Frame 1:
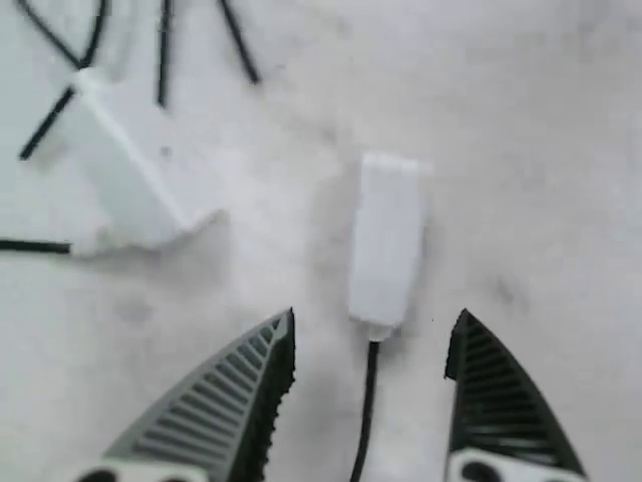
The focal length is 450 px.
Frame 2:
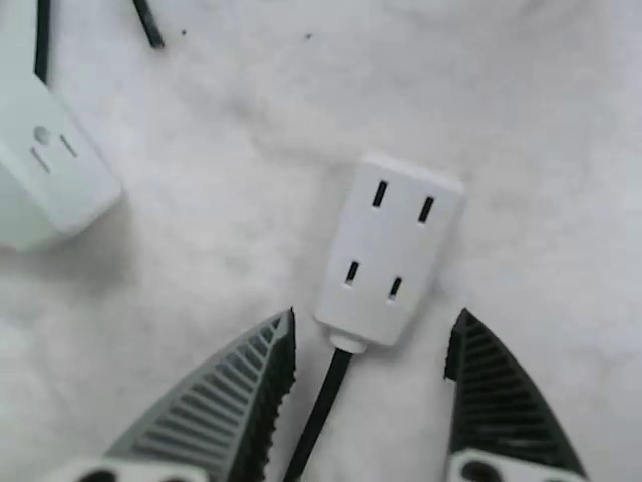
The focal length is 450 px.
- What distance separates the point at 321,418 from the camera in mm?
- About 149 mm.
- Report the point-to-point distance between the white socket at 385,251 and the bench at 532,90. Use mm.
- About 59 mm.
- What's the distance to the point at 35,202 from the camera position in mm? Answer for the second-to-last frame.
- About 187 mm.
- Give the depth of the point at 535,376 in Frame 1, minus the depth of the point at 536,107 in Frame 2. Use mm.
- 23 mm.
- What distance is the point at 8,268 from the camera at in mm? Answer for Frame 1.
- About 195 mm.
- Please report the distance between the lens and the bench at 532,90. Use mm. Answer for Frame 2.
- About 124 mm.
